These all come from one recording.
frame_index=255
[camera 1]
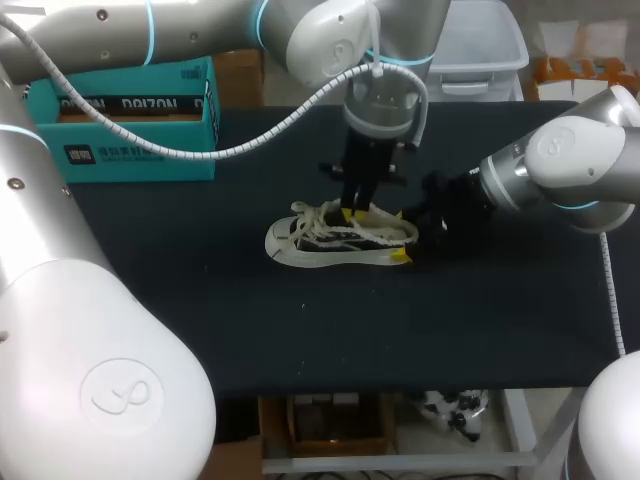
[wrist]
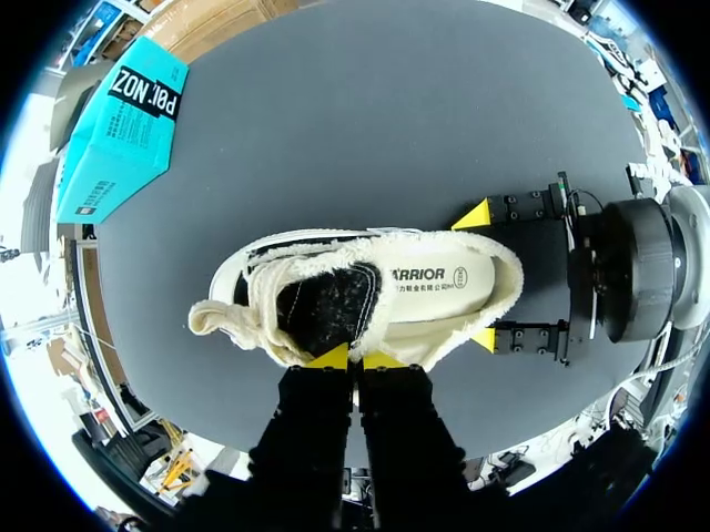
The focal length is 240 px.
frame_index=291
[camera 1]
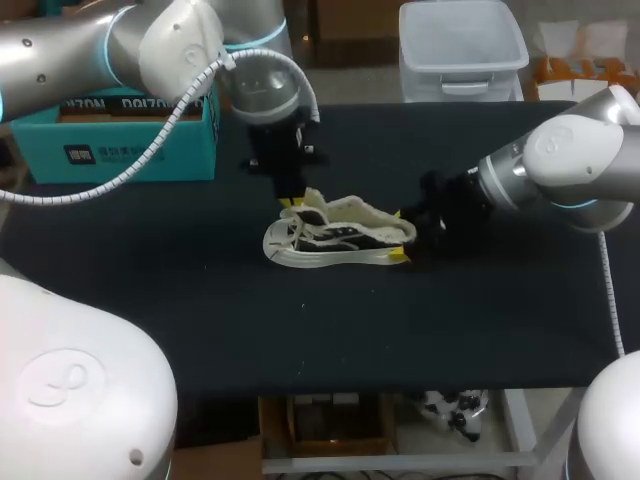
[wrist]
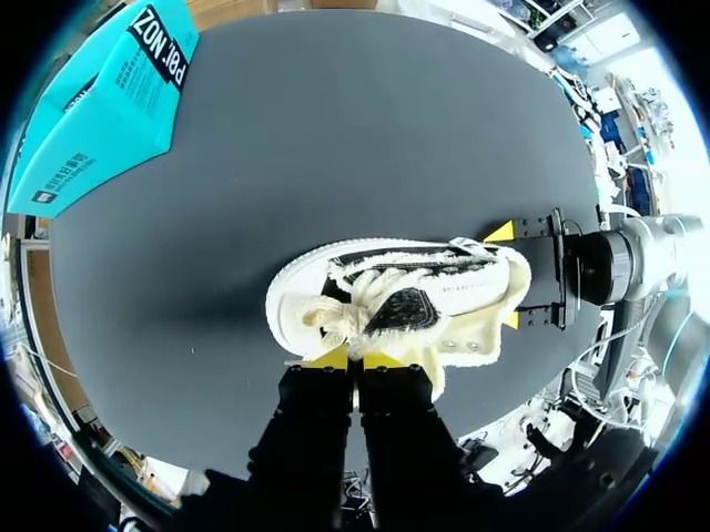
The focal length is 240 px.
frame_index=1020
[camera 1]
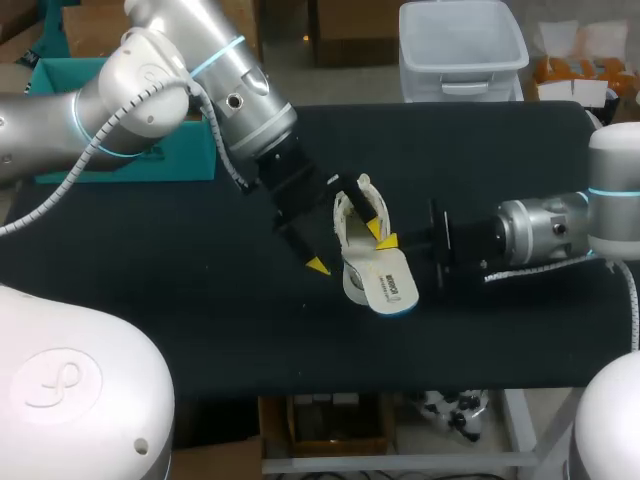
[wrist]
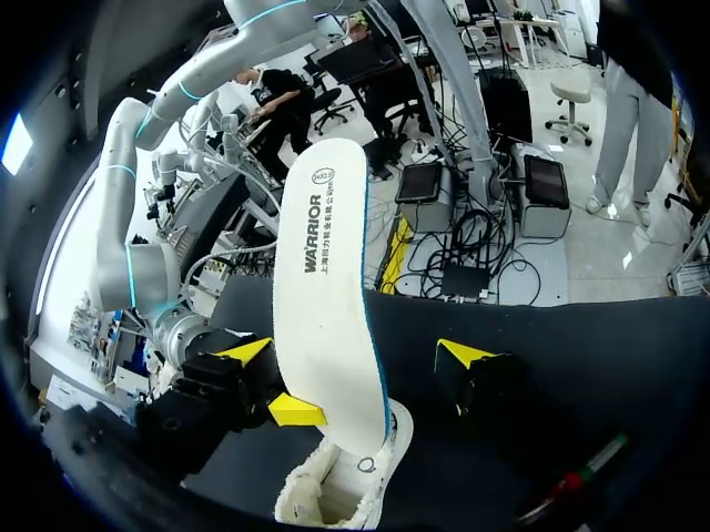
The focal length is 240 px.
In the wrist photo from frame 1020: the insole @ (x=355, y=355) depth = 5.0 inches
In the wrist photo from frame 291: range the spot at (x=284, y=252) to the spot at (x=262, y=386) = 5.7 inches
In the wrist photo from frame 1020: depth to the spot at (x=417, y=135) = 70.7 inches
